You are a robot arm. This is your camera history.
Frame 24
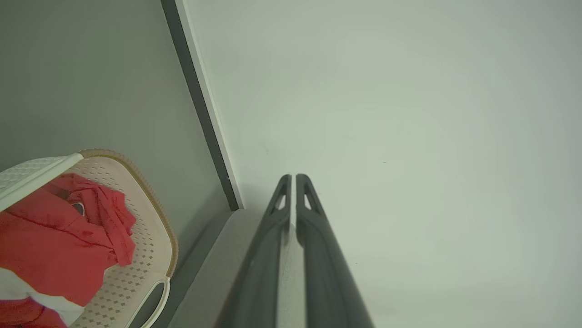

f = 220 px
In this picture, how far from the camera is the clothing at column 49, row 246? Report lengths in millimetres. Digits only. 286
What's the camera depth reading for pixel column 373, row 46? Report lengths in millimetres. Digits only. 520
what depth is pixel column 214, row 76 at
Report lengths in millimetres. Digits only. 616
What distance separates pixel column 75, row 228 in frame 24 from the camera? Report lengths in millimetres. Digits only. 319
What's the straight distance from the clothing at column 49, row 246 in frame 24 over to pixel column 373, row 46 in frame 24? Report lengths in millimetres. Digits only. 705
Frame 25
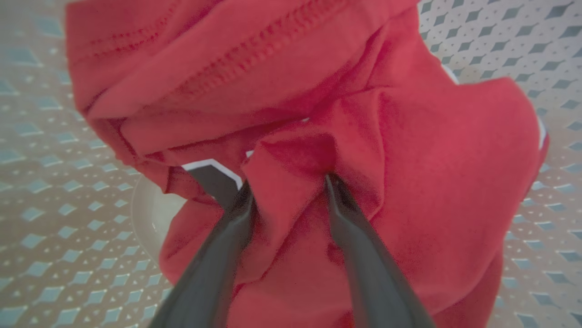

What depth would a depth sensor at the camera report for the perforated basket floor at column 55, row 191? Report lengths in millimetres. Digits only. 105
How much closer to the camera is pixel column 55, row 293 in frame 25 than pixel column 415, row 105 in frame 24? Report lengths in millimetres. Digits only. 482
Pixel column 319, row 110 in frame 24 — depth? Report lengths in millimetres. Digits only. 626
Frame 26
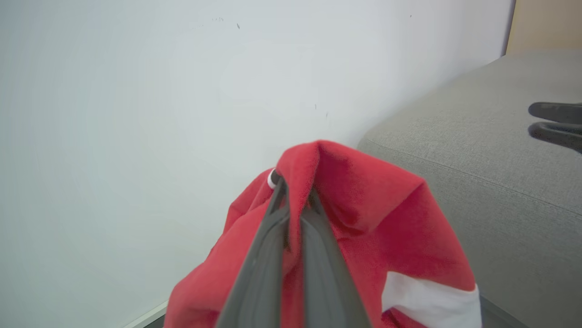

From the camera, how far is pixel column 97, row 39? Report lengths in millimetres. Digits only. 316
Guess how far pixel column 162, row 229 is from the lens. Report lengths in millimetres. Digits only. 481
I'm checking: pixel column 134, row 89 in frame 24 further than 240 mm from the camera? Yes
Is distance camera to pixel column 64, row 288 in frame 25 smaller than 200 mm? Yes
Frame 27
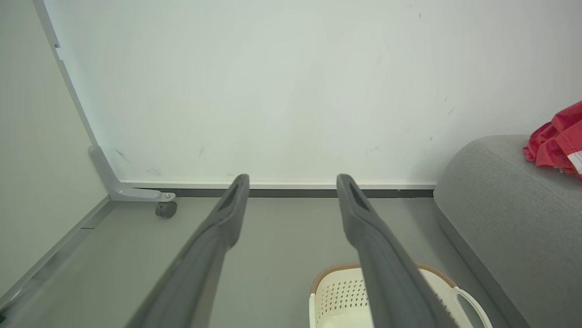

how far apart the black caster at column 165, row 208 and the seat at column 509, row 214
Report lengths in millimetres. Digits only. 901
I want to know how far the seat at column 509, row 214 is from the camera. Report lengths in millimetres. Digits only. 459
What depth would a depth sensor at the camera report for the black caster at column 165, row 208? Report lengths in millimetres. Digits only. 693
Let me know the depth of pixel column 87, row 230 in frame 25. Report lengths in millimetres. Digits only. 119
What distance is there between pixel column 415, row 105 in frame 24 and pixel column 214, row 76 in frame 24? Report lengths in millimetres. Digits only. 547
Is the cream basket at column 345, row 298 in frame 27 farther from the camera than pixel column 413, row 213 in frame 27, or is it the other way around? pixel column 413, row 213 in frame 27
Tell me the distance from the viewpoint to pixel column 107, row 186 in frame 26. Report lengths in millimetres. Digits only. 394
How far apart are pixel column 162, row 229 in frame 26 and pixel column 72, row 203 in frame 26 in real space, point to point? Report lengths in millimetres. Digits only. 164
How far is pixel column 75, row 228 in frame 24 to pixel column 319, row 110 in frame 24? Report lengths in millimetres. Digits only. 571
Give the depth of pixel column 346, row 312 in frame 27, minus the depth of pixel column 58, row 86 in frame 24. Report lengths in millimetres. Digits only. 163
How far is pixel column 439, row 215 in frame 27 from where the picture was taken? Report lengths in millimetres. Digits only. 684
